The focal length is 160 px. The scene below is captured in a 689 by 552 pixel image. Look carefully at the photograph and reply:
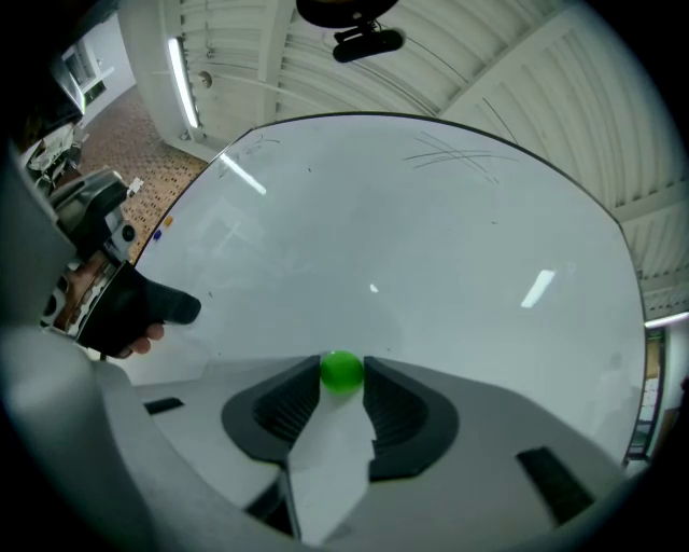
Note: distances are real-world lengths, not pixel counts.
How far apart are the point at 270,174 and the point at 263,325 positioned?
9.50 inches

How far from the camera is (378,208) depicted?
0.542ft

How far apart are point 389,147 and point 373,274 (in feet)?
0.72

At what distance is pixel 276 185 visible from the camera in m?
0.21

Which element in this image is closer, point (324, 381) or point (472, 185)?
point (324, 381)

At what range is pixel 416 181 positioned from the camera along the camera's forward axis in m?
0.17

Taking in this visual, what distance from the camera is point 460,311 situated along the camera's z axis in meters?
0.11

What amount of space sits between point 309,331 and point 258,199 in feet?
0.65

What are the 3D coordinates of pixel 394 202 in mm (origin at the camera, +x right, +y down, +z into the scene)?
(54, -79, 166)

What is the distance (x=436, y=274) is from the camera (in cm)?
12.8

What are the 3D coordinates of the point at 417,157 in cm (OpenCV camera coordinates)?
(10.4, -16.9, 19.5)

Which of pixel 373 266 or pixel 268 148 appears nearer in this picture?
pixel 373 266

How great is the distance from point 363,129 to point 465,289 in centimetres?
33.0

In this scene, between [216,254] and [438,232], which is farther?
[216,254]

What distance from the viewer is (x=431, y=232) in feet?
0.47

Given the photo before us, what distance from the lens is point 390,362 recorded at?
10.8 cm

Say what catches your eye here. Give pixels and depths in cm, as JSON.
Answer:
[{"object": "green magnet", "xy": [341, 371], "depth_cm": 10.8}]

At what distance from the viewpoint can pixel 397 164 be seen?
193mm
